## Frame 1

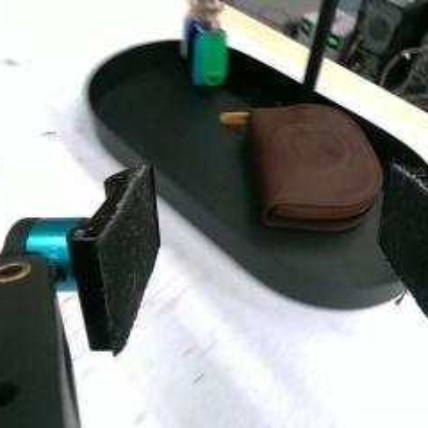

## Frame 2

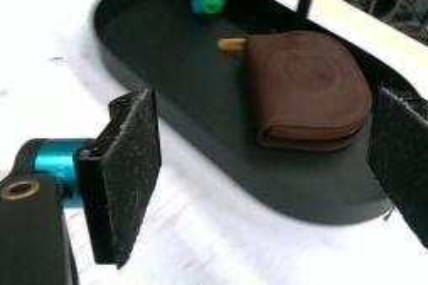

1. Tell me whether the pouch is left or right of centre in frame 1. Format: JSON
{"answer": "right"}
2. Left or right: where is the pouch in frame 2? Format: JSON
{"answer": "right"}
